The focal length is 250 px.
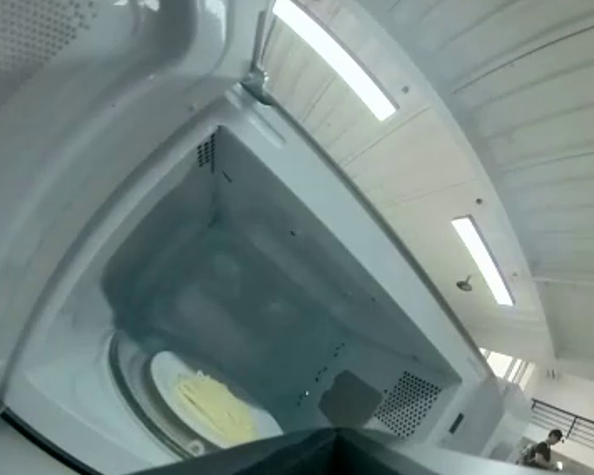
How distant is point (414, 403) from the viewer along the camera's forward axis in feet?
0.586

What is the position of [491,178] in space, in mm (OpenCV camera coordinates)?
(1218, -455, 1388)

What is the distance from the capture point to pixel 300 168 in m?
0.129

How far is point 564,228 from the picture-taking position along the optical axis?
1232mm

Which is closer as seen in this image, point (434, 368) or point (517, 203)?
point (434, 368)

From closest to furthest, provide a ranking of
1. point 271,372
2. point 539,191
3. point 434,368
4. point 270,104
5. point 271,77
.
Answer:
point 270,104
point 434,368
point 271,372
point 539,191
point 271,77

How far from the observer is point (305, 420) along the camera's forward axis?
27.6cm

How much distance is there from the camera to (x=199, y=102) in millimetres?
105

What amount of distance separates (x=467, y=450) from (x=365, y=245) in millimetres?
206

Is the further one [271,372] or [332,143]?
[332,143]

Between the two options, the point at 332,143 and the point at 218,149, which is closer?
the point at 218,149

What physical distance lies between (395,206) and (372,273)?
2.520m

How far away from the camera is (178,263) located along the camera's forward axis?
12.34 inches

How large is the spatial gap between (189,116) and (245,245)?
245 millimetres

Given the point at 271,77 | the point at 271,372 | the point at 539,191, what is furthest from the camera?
the point at 271,77

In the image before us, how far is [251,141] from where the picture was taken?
125mm

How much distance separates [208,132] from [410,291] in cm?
13.8

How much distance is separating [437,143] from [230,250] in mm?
1817

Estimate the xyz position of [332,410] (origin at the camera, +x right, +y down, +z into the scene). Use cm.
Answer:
(3.9, 20.7, 25.4)

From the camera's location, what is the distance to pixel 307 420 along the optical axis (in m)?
0.274

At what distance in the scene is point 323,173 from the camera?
0.132 m

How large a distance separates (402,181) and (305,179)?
2266 mm

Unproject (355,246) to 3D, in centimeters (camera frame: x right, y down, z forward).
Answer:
(3.1, 0.4, 13.3)
